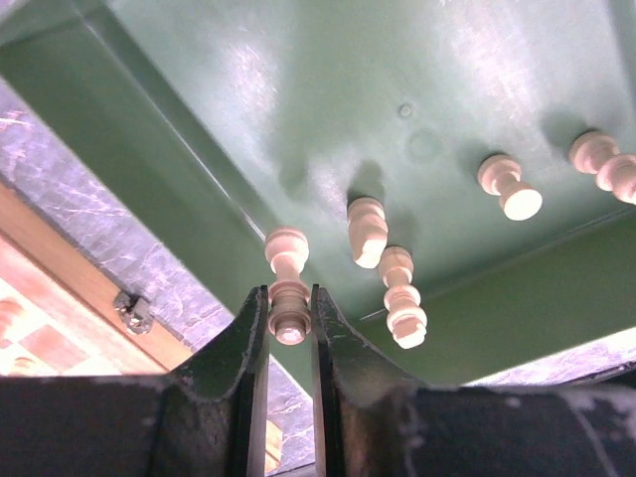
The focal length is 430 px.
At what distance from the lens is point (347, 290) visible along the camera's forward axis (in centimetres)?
23.3

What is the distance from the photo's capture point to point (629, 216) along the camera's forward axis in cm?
20.1

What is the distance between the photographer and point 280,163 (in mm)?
193

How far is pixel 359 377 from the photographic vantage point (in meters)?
0.072

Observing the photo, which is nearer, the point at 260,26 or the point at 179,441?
the point at 179,441

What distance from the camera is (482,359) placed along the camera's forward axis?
0.187m

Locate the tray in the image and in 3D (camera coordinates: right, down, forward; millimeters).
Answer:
(465, 79), at (58, -63, 172)

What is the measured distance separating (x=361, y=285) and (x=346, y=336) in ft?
0.443

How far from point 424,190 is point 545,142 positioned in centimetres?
5.3

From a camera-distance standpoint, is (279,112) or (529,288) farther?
(529,288)

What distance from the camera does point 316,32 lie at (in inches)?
6.41

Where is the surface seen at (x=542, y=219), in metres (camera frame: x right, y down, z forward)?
(0.105, -0.009, 0.206)

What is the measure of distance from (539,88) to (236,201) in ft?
0.447

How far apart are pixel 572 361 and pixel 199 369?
0.258 metres

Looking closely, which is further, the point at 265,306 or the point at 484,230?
the point at 484,230

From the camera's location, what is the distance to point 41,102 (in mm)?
124

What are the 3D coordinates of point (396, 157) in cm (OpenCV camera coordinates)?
(3.4, -3.6, 19.0)

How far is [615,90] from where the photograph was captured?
0.173 metres
